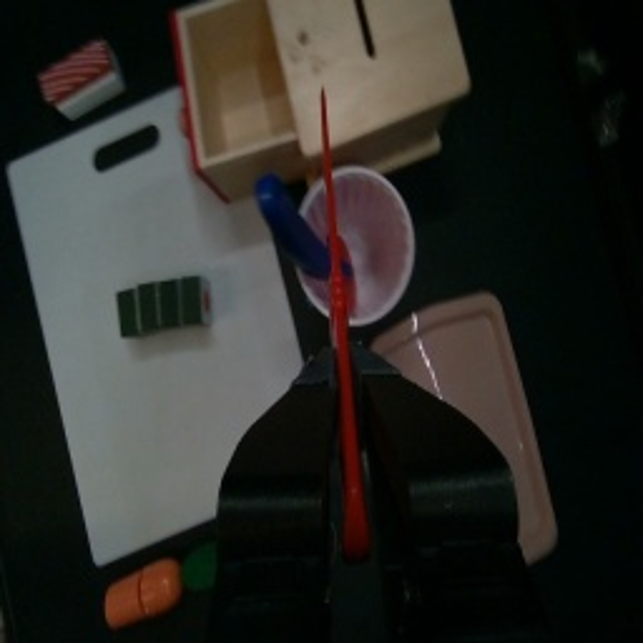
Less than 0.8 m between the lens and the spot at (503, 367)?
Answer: yes
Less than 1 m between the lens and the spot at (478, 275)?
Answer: yes
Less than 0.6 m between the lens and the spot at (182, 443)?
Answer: yes
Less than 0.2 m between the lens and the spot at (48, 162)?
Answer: no
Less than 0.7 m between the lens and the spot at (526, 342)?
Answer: yes
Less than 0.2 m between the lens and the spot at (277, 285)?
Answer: no
